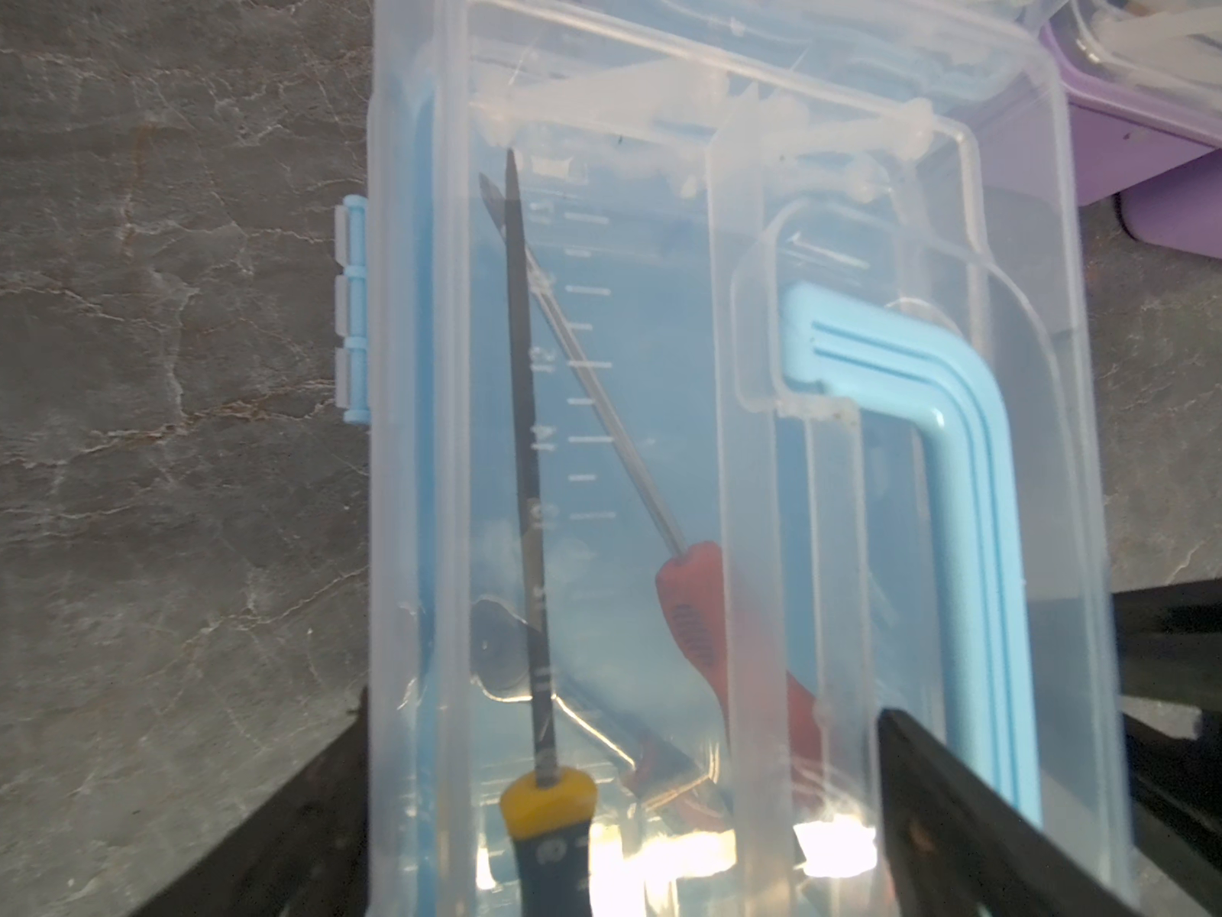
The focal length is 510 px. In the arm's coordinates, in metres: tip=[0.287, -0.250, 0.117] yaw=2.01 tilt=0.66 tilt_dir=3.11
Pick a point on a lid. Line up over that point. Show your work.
Lid: pixel (1191, 46)
Going straight down, the gripper lands at: (526, 627)
Gap right in the image ≈ 0.231 m
Gap up in the image ≈ 0.202 m
Image right, in the arm's axes = (cos(yaw), sin(yaw)) = (cos(2.01), sin(2.01)) = (-0.425, 0.905)
Image up, in the arm's axes = (-sin(yaw), cos(yaw)) = (-0.905, -0.425)
Move = gap right · image right + gap up · image up = 0.231 · (-0.425, 0.905) + 0.202 · (-0.905, -0.425) = (-0.281, 0.123) m
Target = tip + move = (0.287, -0.250) + (-0.281, 0.123) = (0.006, -0.127) m
Distance to move = √((-0.281)² + 0.123²) = 0.307 m
Lined up before the move (within 0.02 m)? 0.307 ≥ 0.02, so no
